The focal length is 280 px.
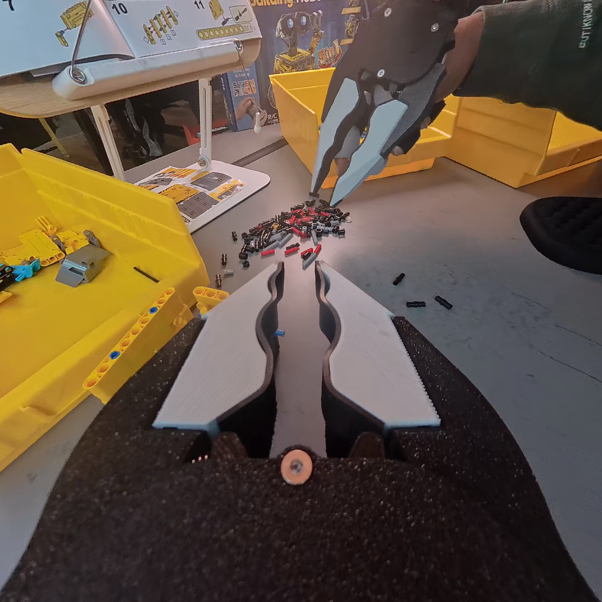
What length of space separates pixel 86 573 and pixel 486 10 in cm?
39.7

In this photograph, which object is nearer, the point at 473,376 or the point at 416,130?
the point at 473,376

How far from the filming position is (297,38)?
544 millimetres

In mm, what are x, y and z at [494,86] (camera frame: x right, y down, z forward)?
(188, -208, 258)

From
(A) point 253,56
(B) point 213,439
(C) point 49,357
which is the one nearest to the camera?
(B) point 213,439

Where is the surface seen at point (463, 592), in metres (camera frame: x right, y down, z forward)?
(0.023, 0.041, 0.040)

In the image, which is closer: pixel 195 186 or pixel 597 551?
pixel 597 551

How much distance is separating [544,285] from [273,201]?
0.333 meters

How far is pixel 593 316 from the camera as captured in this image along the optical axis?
23.4 cm

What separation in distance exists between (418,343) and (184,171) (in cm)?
50.3

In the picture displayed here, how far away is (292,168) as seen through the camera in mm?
469

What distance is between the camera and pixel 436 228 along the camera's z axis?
0.332 metres

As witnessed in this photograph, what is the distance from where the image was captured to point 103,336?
7.39 inches

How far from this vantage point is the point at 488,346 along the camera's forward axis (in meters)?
0.222

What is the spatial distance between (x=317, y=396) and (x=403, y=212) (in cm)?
27.4

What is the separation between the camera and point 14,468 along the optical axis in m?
0.184

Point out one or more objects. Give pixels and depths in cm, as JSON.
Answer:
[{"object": "long yellow beam", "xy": [129, 341], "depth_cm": 15.6}, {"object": "grey desk", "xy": [508, 373], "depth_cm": 20.6}, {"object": "blue kit box", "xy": [295, 36], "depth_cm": 54.0}, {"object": "booklet stand", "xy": [118, 36], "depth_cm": 24.1}, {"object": "green sleeve", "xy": [561, 47], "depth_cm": 22.7}, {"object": "yellow bin", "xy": [83, 302], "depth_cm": 27.5}]

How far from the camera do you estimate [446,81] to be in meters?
0.244
